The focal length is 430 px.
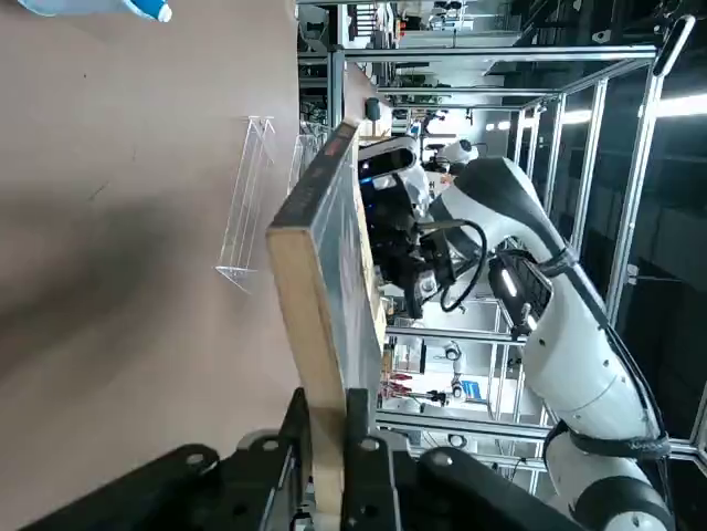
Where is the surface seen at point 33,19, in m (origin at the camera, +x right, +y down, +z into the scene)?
(-0.278, -0.218, 0.369)

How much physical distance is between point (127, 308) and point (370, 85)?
214.1 centimetres

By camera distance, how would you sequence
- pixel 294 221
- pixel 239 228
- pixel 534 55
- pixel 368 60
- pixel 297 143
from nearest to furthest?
pixel 294 221
pixel 239 228
pixel 297 143
pixel 534 55
pixel 368 60

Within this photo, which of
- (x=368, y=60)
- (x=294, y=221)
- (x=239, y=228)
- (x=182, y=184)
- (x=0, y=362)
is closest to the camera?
(x=294, y=221)

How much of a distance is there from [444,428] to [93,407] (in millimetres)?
1075

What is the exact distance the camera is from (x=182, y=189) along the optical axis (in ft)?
2.01

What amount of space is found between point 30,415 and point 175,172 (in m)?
0.34

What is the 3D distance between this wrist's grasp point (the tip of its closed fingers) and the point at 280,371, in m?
1.00

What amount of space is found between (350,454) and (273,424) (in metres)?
1.05

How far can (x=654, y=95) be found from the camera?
1.52 meters

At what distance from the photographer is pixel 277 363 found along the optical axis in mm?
1089

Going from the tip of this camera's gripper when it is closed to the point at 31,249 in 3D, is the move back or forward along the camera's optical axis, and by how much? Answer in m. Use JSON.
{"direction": "forward", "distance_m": 0.223}

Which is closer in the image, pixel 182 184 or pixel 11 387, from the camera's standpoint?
pixel 11 387

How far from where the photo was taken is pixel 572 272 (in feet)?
1.68

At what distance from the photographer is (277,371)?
3.585 feet

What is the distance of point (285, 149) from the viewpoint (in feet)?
3.39

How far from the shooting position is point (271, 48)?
0.90 metres

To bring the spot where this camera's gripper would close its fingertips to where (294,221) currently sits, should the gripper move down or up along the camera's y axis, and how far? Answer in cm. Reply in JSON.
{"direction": "up", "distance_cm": 6.2}

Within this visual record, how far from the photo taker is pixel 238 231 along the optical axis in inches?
31.70

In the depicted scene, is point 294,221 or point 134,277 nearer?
point 294,221

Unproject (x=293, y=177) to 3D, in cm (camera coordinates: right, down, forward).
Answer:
(-16.0, -24.2, 110.6)

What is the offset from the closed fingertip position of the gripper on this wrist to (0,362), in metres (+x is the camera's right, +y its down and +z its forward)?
(-0.291, 0.026, 0.203)

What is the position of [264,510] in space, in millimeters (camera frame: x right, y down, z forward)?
(-17, 45, 79)

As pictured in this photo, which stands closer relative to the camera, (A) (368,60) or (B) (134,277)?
(B) (134,277)

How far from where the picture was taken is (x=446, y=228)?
46.4 cm

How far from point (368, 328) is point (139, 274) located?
438 millimetres

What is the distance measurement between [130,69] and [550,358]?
0.60m
